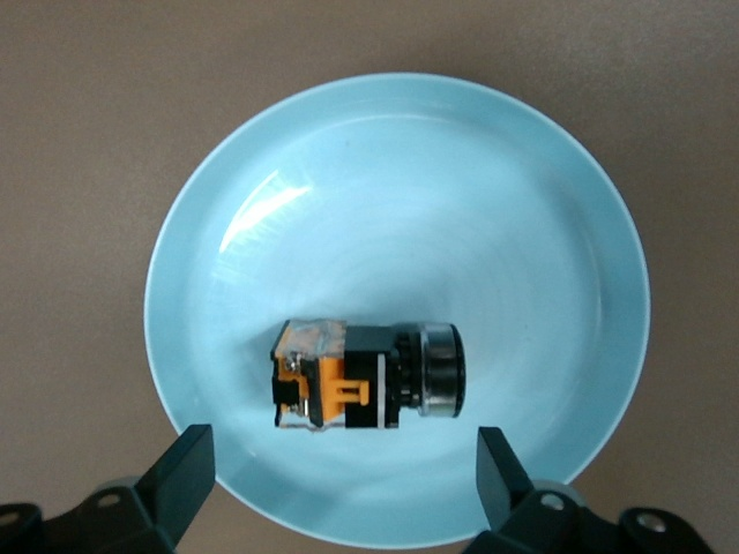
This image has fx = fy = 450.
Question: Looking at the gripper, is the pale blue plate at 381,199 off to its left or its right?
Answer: Right.

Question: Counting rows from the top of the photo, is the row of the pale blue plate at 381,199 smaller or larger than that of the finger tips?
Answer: Smaller.

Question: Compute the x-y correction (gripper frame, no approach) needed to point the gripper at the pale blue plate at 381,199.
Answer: 0.5 inches to the right, then 3.6 inches up.

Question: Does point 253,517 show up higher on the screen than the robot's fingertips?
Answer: No.

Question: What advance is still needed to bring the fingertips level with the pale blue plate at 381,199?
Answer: Approximately 0.4 inches.

